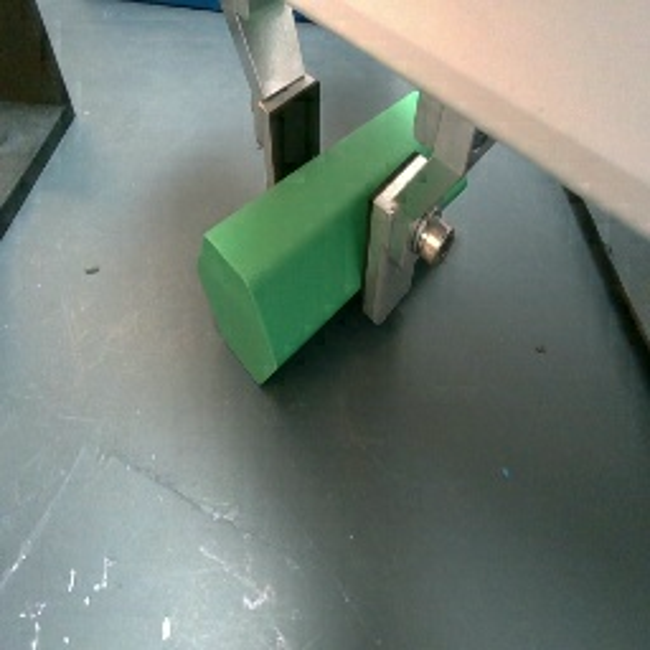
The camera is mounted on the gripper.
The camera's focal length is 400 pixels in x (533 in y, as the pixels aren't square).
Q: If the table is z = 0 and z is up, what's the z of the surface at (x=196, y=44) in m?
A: Approx. 0.000 metres
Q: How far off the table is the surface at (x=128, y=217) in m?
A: Approx. 0.000 metres
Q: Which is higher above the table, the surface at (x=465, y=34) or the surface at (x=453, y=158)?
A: The surface at (x=465, y=34)
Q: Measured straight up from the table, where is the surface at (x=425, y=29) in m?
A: Approx. 0.083 metres
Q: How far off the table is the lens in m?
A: Approx. 0.112 metres
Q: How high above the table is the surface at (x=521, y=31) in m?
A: Approx. 0.087 metres
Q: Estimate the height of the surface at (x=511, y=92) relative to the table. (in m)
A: Approx. 0.081 metres
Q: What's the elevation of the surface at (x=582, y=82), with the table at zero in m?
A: Approx. 0.085 metres
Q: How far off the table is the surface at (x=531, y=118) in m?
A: Approx. 0.080 metres
